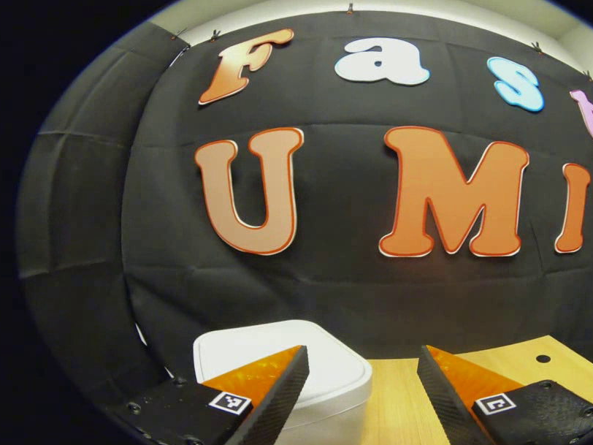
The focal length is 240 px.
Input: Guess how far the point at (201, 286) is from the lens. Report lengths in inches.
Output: 24.8in.
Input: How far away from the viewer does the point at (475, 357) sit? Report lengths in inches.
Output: 17.4in.
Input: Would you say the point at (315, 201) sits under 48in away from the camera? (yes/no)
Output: Yes.
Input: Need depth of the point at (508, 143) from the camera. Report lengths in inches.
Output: 14.3in.
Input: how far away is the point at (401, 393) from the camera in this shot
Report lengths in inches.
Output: 15.7in.
